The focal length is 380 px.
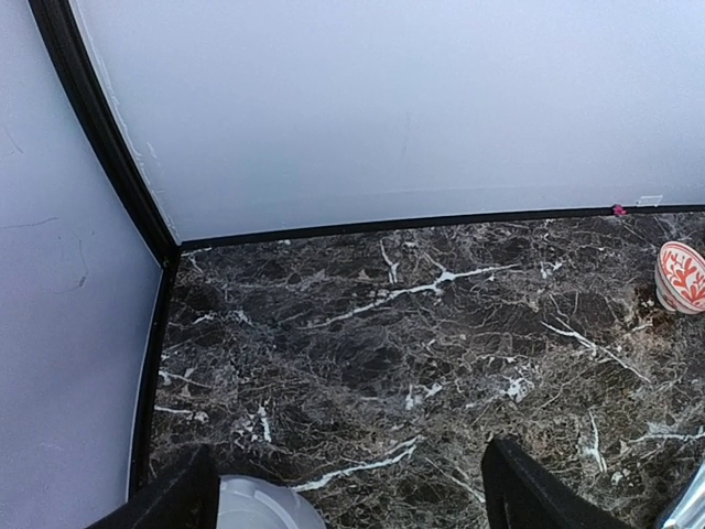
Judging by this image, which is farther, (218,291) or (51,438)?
(218,291)

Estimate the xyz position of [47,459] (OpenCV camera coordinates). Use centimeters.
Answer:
(-26.4, 17.2, 23.5)

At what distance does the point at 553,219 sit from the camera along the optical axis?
51.3 centimetres

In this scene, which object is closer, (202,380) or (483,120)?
(202,380)

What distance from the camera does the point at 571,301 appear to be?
422 millimetres

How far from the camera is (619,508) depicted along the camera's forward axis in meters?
0.262

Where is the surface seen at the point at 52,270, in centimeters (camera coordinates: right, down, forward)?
(-28.4, 0.4, 29.4)

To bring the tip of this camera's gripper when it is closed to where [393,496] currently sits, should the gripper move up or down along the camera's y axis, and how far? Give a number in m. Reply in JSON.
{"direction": "down", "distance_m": 0.161}

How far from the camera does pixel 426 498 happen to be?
0.303 metres

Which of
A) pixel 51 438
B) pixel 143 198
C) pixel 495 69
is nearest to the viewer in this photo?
pixel 51 438

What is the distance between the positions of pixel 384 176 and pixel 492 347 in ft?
0.826

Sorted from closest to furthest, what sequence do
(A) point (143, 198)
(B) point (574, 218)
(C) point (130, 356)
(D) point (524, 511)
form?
(D) point (524, 511) → (C) point (130, 356) → (A) point (143, 198) → (B) point (574, 218)

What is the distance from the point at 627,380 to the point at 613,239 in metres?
0.235

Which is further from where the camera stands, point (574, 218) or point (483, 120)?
point (574, 218)

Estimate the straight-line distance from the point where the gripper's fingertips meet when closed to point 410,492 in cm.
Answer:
27.4

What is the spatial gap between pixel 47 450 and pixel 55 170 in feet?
0.893

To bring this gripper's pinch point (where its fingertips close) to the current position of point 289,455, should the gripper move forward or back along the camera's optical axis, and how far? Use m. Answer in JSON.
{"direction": "forward", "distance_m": 0.244}

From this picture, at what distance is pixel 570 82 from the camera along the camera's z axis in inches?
14.86

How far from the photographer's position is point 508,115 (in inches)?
16.38

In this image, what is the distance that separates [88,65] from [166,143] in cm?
14.0

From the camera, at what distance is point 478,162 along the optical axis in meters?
0.472

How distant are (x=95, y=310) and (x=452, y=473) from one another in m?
0.411

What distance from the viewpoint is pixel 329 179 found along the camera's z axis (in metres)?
0.480

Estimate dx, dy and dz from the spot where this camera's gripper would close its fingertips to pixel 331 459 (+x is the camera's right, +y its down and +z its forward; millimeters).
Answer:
(-14, 132, 240)

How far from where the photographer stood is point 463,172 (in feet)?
1.585

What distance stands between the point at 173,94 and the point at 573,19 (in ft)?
1.526

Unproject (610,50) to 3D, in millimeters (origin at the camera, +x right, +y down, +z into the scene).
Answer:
(335, -270, 337)
